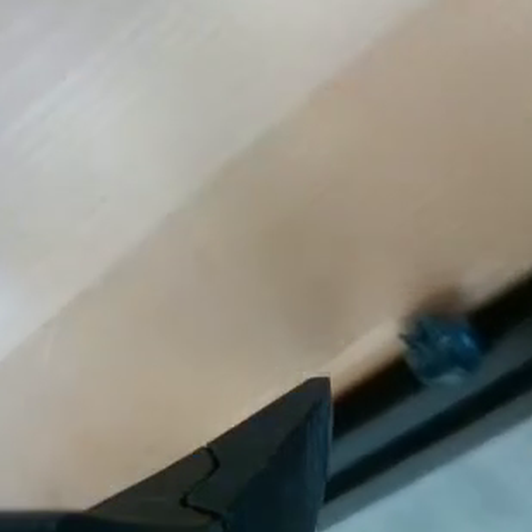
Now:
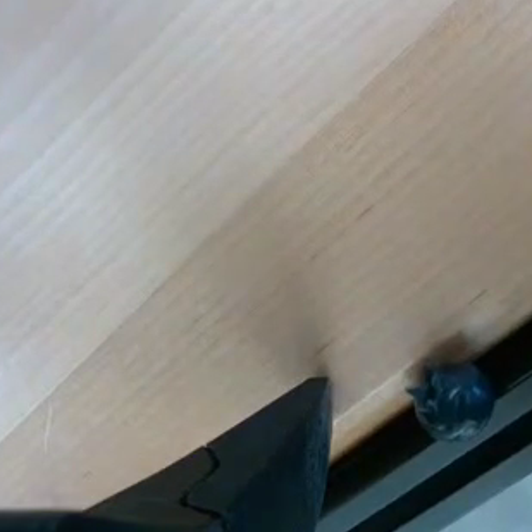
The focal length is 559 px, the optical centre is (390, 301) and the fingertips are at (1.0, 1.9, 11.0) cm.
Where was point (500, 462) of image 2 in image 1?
[482, 413]
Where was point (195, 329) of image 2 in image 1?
[198, 262]
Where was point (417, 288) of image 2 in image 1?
[416, 240]
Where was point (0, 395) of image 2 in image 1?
[4, 315]
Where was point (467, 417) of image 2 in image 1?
[456, 363]
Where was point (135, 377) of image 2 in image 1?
[135, 307]
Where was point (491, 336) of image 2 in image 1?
[482, 293]
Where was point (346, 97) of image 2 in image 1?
[362, 41]
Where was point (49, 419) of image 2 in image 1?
[49, 342]
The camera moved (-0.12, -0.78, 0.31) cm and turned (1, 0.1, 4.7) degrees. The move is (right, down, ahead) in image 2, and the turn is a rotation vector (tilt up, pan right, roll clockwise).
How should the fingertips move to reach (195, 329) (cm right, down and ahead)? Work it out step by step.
In image 1: (198, 262)
Lens distortion: small
Without the rotation = (198, 262) rotated by (-1, -0.1, -4.7) degrees = (195, 288)
Disparity in y = 288 - 329 = -41 px
Pixels from centre = 288 - 301 = -13 px
Depth = (focal length * move down - pixels from centre * move ahead) / disparity = (559 * (-0.78) - (-13) * 0.31) / (-41) = (-436.02 - (-4.03)) / (-41) = -431.99 / (-41) = 10.5 cm
Right of the camera = (x - centre x) * depth / focal length = (195 - 390) * 10.5 / 559 = -3.7 cm
Down from the camera = (y - centre y) * depth / focal length = (329 - 301) * 10.5 / 559 = 0.5 cm
Offset = (right, down, depth) - fingertips = (-3.7, 0.5, 10.5) - (1.0, 1.9, 11.0) = (-4.7, -1.4, -0.5) cm
Between the fingers? maybe
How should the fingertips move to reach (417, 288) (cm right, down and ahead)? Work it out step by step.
In image 1: (416, 240)
Lens distortion: small
Without the rotation = (416, 240) rotated by (-1, -0.1, -4.7) degrees = (410, 248)
Disparity in y = 248 - 288 = -40 px
Pixels from centre = 248 - 301 = -53 px
Depth = (focal length * move down - pixels from centre * move ahead) / disparity = (559 * (-0.78) - (-53) * 0.31) / (-40) = (-436.02 - (-16.43)) / (-40) = -419.59 / (-40) = 10.5 cm
Right of the camera = (x - centre x) * depth / focal length = (417 - 390) * 10.5 / 559 = 0.5 cm
Down from the camera = (y - centre y) * depth / focal length = (288 - 301) * 10.5 / 559 = -0.2 cm
Offset = (right, down, depth) - fingertips = (0.5, -0.2, 10.5) - (1.0, 1.9, 11.0) = (-0.5, -2.1, -0.5) cm
Between the fingers? no
